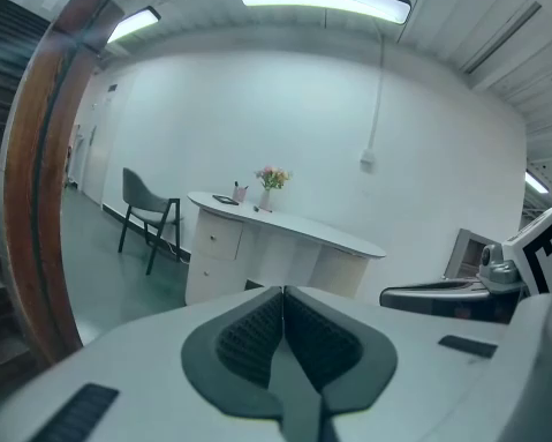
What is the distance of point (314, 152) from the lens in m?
1.30

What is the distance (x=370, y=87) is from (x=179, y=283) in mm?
2341

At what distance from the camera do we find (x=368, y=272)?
1.31 m

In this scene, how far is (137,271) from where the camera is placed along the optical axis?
127.4 cm

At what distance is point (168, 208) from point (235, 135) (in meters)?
0.85

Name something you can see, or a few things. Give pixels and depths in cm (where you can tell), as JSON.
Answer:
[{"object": "dark chair", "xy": [149, 215], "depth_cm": 130.4}, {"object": "curved white tabletop", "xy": [311, 232], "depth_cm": 92.3}, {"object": "grey floor", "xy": [122, 284]}]

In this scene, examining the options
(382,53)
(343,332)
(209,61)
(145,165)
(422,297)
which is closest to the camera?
(343,332)

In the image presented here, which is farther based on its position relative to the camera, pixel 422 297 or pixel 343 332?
pixel 422 297

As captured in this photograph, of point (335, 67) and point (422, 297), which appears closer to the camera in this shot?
point (422, 297)

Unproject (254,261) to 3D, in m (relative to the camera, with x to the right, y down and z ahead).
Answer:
(-0.192, 0.355, 1.516)

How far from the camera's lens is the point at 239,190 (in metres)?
1.20

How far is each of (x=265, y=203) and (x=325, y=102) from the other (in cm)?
99.1

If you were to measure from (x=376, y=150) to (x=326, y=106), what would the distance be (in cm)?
54.9

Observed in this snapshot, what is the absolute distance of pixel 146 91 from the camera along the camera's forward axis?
1638mm

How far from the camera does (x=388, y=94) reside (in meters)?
1.09

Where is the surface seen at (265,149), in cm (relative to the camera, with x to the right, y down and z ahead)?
(-9.0, -59.8, 137.9)

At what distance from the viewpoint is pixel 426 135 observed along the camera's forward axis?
1.07 meters

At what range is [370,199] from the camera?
4.086 ft
